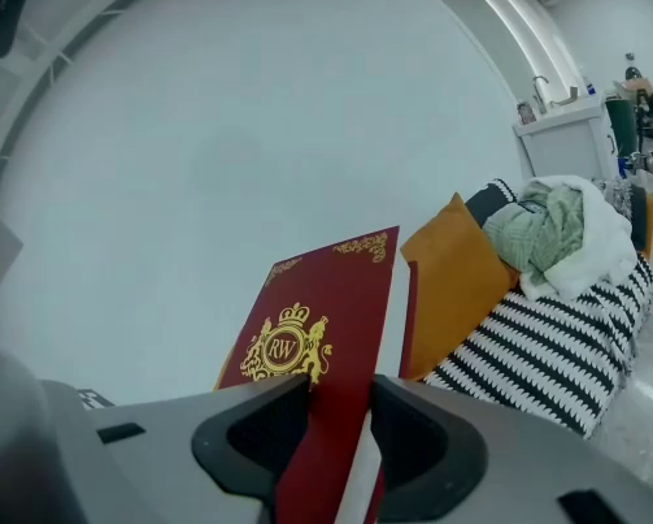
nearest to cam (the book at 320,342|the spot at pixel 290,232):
The book at 320,342
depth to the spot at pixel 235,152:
57.2 cm
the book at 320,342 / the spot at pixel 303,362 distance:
1.7 cm
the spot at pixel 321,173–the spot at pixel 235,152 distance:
28.4 cm
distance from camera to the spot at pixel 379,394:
8.4 cm
